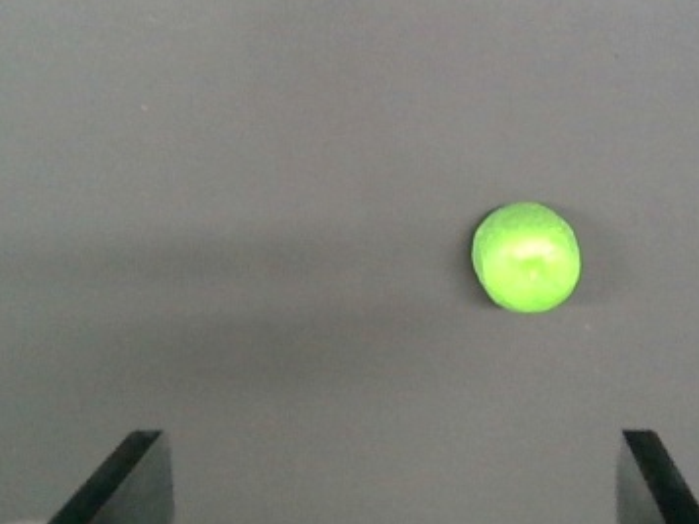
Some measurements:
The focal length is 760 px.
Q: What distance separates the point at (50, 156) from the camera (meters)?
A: 0.579 meters.
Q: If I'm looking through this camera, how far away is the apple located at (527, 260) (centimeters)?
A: It's roughly 49.5 centimeters from the lens.
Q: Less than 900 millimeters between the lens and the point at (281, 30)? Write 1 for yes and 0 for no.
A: 1
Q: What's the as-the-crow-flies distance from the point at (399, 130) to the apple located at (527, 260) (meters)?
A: It's about 0.134 meters.
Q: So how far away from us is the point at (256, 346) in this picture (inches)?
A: 23.9 inches or so.
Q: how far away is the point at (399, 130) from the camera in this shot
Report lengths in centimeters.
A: 54.5 centimeters from the camera.
